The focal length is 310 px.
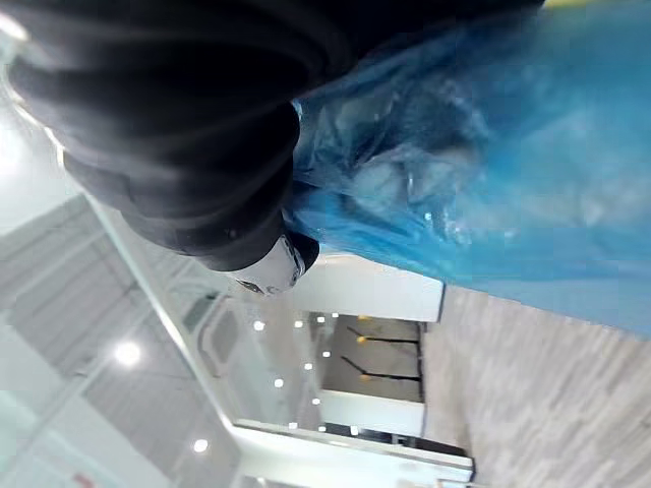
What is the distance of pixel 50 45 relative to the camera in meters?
0.04

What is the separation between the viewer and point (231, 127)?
46 mm

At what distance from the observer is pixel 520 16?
4.4cm

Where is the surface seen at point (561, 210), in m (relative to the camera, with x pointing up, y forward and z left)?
(0.010, 0.068, -0.054)

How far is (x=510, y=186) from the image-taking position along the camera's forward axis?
0.239ft

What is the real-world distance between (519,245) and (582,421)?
66.88 inches

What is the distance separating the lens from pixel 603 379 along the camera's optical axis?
1.12 metres

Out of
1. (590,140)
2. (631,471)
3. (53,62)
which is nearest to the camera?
(53,62)

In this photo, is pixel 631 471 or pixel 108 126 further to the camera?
pixel 631 471

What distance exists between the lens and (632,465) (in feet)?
3.14

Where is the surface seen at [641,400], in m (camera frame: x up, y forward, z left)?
(-0.460, 0.937, -1.013)

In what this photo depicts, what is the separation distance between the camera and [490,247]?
8.1 cm

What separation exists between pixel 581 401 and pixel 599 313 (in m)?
1.65

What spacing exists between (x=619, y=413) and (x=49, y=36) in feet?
5.13

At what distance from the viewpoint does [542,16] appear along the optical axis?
0.04 meters

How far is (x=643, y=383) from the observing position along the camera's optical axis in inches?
36.70

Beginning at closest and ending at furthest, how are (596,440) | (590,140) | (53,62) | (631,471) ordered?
(53,62)
(590,140)
(631,471)
(596,440)

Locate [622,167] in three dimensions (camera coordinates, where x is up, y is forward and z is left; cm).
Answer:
(1.7, 5.9, -5.9)

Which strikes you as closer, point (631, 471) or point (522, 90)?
point (522, 90)

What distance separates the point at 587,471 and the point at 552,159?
175.9cm

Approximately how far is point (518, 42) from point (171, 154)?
0.05 metres

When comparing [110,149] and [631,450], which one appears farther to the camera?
[631,450]
